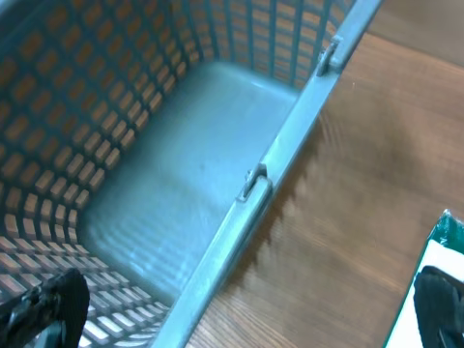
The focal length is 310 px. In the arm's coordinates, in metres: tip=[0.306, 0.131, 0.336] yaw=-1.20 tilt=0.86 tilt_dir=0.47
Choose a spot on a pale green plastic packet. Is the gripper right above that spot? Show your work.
Pale green plastic packet: pixel (462, 250)
Going straight down, the gripper lands at: (278, 302)
Error right in the image ≈ 0.247 m
Error up in the image ≈ 0.066 m
Image right, in the arm's axes = (cos(yaw), sin(yaw)) = (cos(-1.20), sin(-1.20)) = (0.362, -0.932)
Image up, in the arm's axes = (-sin(yaw), cos(yaw)) = (0.932, 0.362)
Move = error right · image right + error up · image up = 0.247 · (0.362, -0.932) + 0.066 · (0.932, 0.362) = (0.151, -0.206) m
New position = tip + move = (0.306, 0.131) + (0.151, -0.206) = (0.457, -0.075) m
Length of the move = √(0.151² + (-0.206)²) = 0.255 m
Lined up (within 0.02 m)? 0.255 ≥ 0.02, so no
